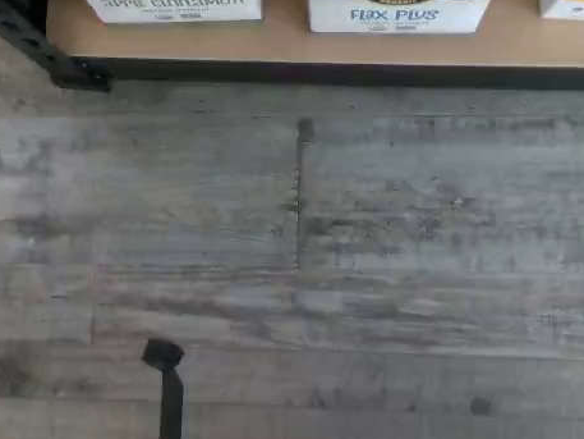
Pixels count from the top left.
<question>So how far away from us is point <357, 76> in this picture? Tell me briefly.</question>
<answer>Somewhere near 63.7 cm.</answer>
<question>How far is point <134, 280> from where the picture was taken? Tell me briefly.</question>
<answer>It's about 67.8 cm away.</answer>
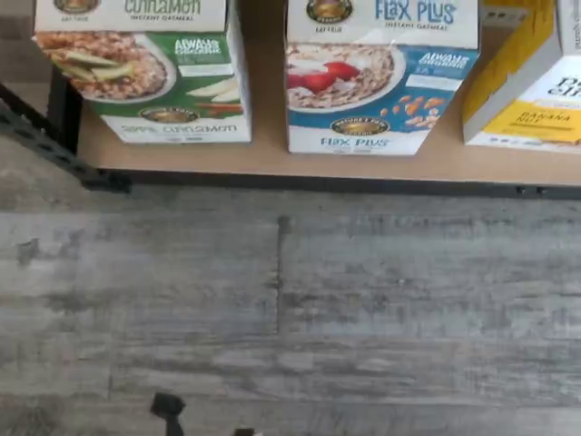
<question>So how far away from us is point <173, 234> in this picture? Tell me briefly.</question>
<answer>Somewhere near 62.3 cm.</answer>
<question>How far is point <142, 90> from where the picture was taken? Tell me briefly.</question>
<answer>It's about 42.1 cm away.</answer>
